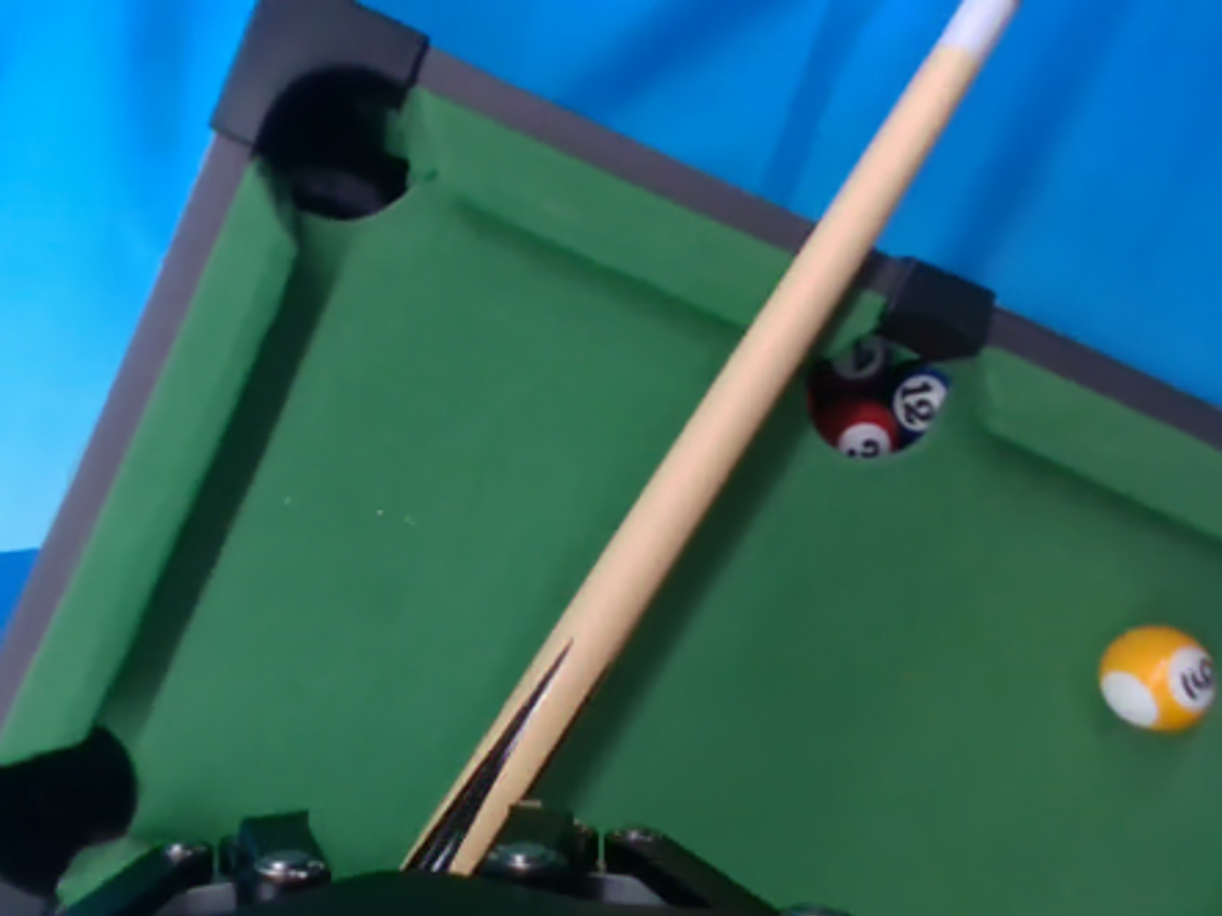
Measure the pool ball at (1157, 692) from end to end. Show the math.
Physical span ~ 2.5 cm
Endpoints: (1157, 627), (1157, 729)
Apparent span = 729 - 627 = 102 px
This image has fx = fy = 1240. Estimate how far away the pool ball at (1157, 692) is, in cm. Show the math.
Depth = focal length * physical span / apparent span = 1240 * 2.5 / 102 = 30.4 cm
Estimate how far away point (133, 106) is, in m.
0.35
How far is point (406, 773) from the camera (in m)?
0.32
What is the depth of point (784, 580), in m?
0.32
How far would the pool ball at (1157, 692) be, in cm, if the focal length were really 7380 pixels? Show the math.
Depth = focal length * physical span / apparent span = 7380 * 2.5 / 102 = 180.9 cm
